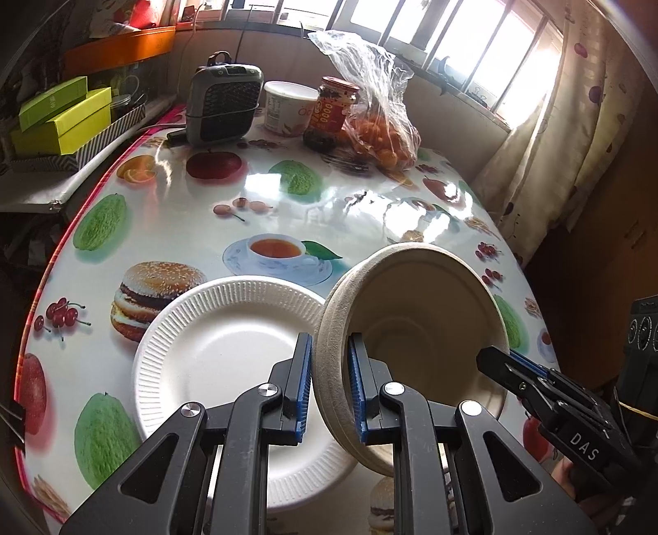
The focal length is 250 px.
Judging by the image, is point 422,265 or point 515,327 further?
point 515,327

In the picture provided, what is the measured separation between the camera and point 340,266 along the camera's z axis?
267mm

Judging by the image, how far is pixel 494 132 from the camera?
1.957 feet

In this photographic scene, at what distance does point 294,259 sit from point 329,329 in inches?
6.27

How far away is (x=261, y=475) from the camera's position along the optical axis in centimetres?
4.8

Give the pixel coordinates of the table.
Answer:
[198, 206]

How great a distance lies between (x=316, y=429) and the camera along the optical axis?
14.7cm

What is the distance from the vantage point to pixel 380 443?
66mm

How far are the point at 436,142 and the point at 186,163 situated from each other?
2.251 ft

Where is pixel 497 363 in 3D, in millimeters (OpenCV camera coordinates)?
(105, 53, 123)

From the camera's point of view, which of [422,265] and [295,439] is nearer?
[295,439]

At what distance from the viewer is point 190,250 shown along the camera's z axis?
8.72 inches

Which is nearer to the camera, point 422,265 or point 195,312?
point 422,265

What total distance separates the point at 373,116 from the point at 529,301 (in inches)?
17.64

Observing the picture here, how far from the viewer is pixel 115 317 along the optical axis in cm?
16.0

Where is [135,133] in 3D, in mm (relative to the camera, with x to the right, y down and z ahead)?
(-359, -267, 315)

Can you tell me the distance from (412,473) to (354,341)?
0.226ft

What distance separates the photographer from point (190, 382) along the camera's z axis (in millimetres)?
153
